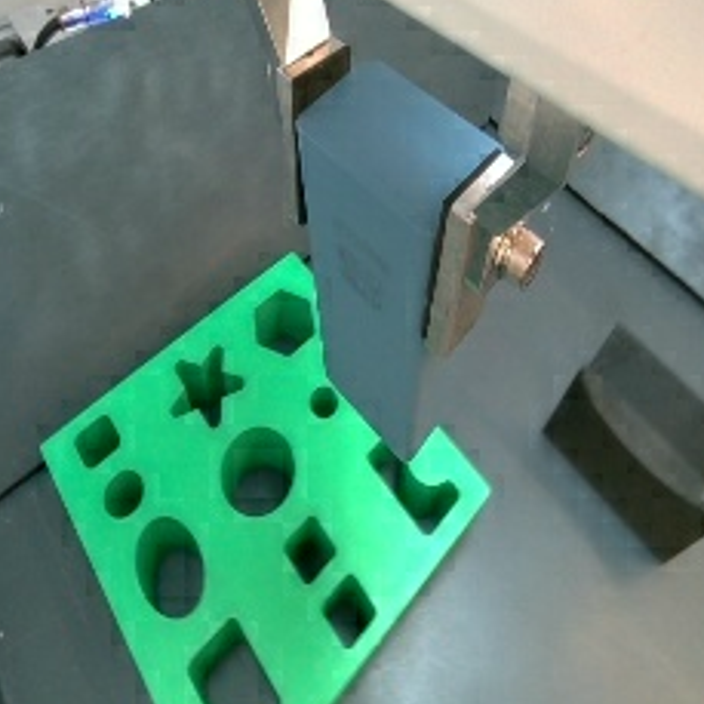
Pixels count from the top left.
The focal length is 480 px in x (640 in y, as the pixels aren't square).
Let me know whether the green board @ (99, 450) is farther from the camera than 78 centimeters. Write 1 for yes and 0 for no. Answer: 0
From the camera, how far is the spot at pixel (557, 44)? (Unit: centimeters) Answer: 6.7 centimeters
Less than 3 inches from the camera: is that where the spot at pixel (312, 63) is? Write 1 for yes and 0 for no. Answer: 0
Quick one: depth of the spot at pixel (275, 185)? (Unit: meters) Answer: 0.474 meters
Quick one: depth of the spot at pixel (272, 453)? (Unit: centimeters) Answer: 37.9 centimeters
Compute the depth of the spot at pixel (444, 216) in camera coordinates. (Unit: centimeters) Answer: 11.7 centimeters
